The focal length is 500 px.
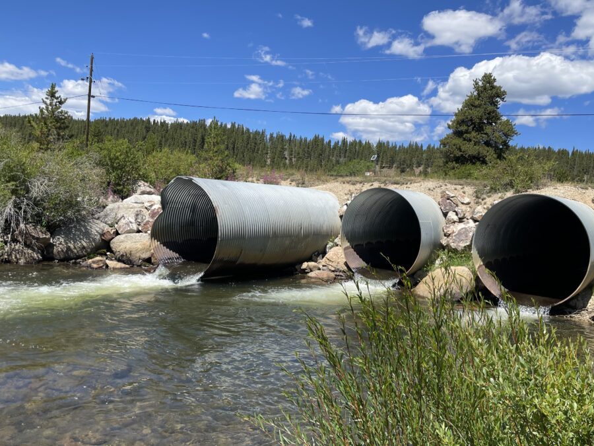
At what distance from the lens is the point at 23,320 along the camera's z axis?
27.6ft

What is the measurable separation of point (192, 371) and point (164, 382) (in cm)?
49

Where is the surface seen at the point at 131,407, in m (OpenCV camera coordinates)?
(-1.75, 1.96, 5.33)

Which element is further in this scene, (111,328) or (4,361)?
(111,328)

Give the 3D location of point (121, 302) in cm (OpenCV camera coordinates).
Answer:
(-355, 161, 1019)

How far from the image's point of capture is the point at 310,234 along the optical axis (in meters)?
14.9

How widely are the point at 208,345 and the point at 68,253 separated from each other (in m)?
9.09

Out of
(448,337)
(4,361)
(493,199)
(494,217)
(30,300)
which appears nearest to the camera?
(448,337)

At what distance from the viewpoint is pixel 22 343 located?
7194mm

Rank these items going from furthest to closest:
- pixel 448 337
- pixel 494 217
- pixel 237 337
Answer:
pixel 494 217 → pixel 237 337 → pixel 448 337

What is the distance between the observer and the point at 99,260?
14507 millimetres

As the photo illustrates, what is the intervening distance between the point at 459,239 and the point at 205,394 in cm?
1011

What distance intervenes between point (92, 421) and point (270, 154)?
73510 mm

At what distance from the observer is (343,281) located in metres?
14.4

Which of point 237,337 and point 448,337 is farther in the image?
point 237,337

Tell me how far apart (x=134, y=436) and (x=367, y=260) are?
11269 millimetres

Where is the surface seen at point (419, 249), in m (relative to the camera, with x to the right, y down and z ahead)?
(3.15, 0.68, 12.79)

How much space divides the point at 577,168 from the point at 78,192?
65432 mm

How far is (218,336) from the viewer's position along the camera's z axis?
8119mm

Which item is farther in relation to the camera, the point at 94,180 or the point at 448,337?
the point at 94,180

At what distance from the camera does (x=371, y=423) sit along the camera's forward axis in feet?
8.46

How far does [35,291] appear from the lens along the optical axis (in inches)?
420

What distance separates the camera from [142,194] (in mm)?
19379
